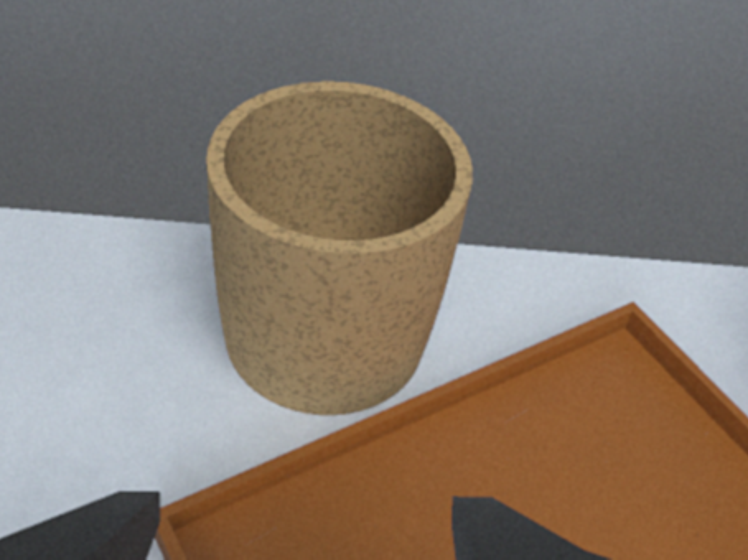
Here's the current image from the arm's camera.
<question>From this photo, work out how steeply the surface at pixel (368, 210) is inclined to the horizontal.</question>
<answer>~87 deg</answer>
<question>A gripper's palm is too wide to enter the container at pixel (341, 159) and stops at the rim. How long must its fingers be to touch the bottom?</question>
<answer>~6.4 cm</answer>
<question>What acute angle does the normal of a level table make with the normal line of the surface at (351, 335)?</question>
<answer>~88 deg</answer>
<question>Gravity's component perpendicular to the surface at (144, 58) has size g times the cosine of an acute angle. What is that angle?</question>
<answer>~90 deg</answer>
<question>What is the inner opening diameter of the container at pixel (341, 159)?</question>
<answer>~5.9 cm</answer>
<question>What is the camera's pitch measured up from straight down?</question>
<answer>~44 deg</answer>
